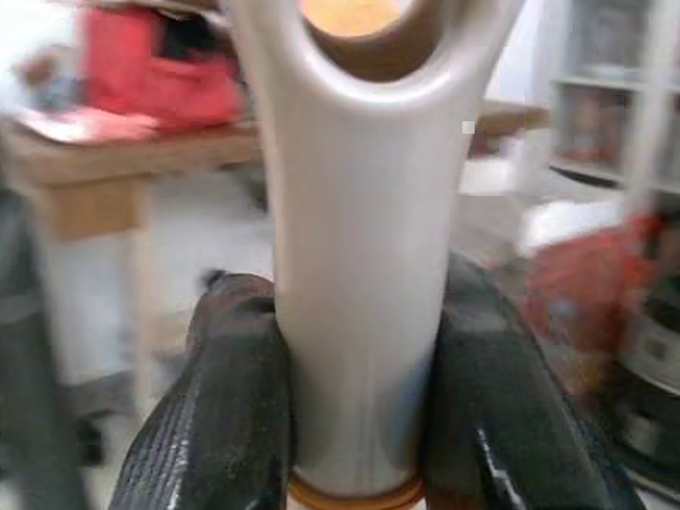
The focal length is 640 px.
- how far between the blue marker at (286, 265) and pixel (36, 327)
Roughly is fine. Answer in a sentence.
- I can't tell, because I don't see any blue marker.
